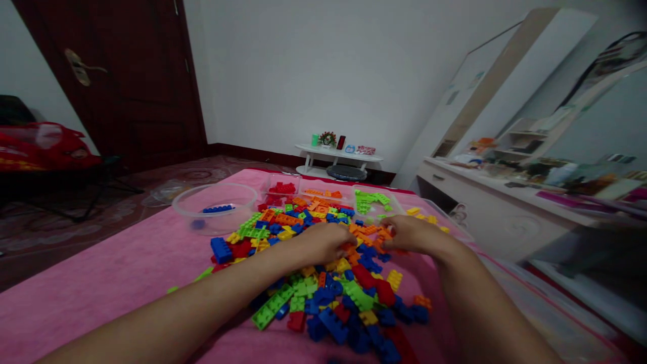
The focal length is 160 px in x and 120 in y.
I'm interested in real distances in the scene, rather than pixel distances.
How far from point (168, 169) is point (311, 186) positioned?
2.247 m

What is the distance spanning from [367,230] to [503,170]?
931mm

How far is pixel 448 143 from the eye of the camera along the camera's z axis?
1265 mm

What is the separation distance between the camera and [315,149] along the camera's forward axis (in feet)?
6.150

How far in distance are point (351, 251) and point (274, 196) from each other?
29.5 centimetres

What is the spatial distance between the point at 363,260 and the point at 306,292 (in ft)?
0.405

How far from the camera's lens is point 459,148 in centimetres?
126.6

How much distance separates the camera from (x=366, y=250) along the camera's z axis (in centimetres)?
33.3

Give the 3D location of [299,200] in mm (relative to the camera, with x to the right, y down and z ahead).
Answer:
(-56, 75, 436)

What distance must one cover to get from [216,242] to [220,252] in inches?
1.27

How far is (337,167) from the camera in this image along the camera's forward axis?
1.304 m

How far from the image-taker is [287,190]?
0.521m

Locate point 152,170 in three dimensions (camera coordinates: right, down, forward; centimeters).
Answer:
(-197.6, -16.8, 182.7)

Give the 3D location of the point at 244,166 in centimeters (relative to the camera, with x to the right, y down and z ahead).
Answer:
(-107.9, -27.5, 220.6)

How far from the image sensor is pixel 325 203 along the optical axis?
17.94 inches

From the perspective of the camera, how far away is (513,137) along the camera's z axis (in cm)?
109.0

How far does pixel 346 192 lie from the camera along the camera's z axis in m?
0.609
